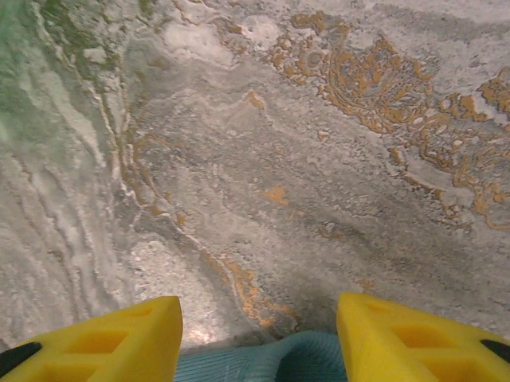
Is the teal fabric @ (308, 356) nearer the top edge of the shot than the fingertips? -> No.
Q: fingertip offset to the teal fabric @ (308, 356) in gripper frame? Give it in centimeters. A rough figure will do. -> 2 cm right, 3 cm down and 1 cm forward in the gripper frame.
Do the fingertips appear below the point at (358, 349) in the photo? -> No.
